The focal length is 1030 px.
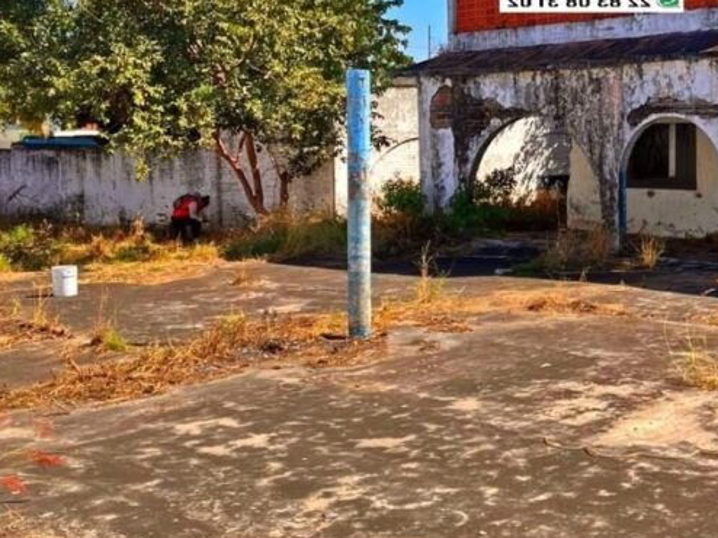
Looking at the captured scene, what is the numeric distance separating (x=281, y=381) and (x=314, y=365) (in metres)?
0.48

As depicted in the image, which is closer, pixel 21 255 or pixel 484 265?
pixel 484 265

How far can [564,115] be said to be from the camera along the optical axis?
562 inches

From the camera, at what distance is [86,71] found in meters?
14.1

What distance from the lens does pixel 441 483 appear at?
542cm

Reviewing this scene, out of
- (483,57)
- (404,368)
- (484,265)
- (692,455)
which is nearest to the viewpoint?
(692,455)

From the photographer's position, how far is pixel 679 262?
13.3 m

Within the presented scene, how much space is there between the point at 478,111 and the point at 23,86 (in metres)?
6.83

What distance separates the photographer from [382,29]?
69.3 feet

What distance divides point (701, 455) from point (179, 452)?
2.99 metres

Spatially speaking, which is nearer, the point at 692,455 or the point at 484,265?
the point at 692,455

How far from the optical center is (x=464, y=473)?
5564 mm

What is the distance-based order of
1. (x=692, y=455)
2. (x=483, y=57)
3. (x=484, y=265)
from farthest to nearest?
1. (x=483, y=57)
2. (x=484, y=265)
3. (x=692, y=455)

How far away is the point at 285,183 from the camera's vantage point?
1728cm

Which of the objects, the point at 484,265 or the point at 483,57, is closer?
the point at 484,265

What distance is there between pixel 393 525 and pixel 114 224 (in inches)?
671

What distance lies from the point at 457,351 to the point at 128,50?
7.75 meters

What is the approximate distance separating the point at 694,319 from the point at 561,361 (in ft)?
7.20

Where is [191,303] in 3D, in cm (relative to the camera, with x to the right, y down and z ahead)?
(-183, 36, 1184)

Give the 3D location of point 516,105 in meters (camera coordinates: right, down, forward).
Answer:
(2.32, -2.41, 14.99)

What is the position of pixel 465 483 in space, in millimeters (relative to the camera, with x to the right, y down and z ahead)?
(559, 1107, 5400)

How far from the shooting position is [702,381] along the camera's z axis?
23.0ft

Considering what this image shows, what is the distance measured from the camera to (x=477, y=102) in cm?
1568
